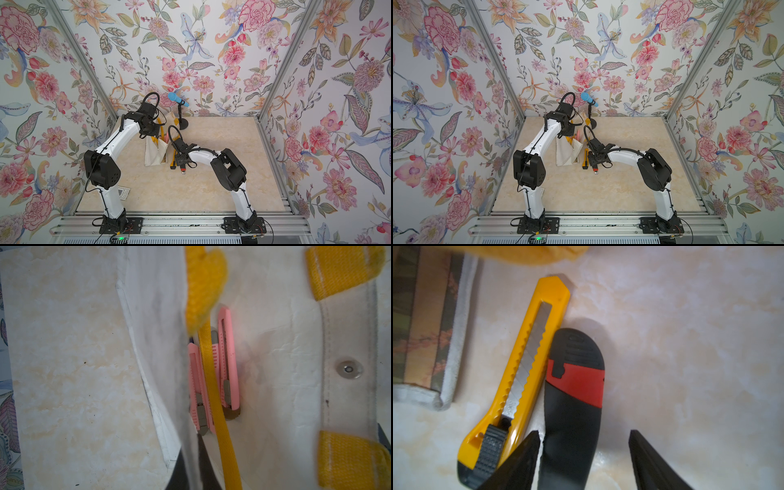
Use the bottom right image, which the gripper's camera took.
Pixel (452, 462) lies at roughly 11 cm from the camera.
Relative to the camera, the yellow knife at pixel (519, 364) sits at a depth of 10 cm.
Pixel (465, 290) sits 10 cm from the camera.
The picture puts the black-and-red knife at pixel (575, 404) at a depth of 9 cm.
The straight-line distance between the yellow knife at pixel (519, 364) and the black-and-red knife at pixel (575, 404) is 5 cm.
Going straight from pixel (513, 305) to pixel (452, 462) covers 13 cm.
